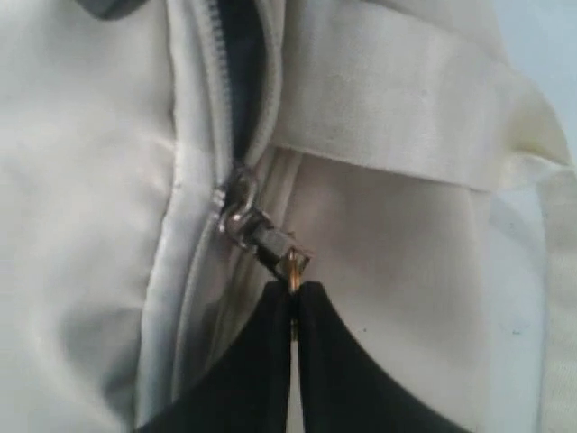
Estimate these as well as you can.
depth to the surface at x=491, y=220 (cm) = 19.4
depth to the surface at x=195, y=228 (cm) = 9.7
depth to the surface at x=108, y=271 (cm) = 9.5
